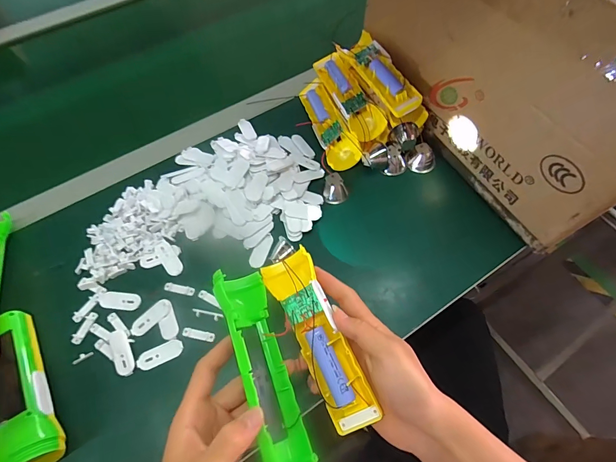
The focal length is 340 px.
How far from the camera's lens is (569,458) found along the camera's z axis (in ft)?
2.377

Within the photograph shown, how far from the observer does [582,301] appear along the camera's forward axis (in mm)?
1263

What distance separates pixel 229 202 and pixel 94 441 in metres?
0.297

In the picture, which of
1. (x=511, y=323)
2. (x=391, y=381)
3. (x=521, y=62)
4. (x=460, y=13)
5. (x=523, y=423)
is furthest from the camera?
(x=511, y=323)

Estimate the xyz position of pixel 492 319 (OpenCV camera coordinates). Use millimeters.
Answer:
(719, 343, 1324)

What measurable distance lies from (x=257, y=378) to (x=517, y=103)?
0.373 m

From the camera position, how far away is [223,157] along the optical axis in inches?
18.90

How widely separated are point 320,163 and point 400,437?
13.88 inches

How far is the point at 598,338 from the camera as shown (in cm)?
116.5

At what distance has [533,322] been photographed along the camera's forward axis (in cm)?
128.6

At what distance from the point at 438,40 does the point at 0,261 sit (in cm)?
60.9

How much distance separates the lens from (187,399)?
258 mm

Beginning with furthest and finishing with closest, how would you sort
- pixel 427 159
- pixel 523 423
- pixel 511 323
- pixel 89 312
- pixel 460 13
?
pixel 511 323
pixel 523 423
pixel 427 159
pixel 89 312
pixel 460 13

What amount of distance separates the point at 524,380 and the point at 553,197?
2.914ft

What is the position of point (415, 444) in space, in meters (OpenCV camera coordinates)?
(0.087, 0.174, 0.277)

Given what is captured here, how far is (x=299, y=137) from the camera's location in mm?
522

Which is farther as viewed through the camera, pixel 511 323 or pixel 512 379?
pixel 511 323

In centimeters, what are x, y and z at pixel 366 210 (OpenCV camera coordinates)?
(8.7, -3.1, 50.6)

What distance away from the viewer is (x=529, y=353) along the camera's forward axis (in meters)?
1.285

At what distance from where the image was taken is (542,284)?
1.275 m

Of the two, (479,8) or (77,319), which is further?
(77,319)

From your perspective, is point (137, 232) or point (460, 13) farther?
point (137, 232)

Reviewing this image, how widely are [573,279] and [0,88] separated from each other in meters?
1.825
